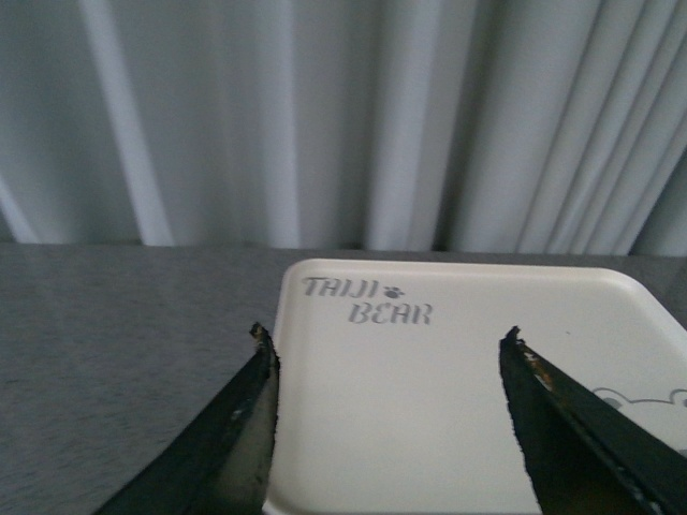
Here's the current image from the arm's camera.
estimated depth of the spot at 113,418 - 30.9 centimetres
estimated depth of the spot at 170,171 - 45.0 centimetres
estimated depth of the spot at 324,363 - 36.6 centimetres
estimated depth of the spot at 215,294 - 44.6 centimetres
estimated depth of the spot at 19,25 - 38.6 centimetres
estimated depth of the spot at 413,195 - 46.2 centimetres
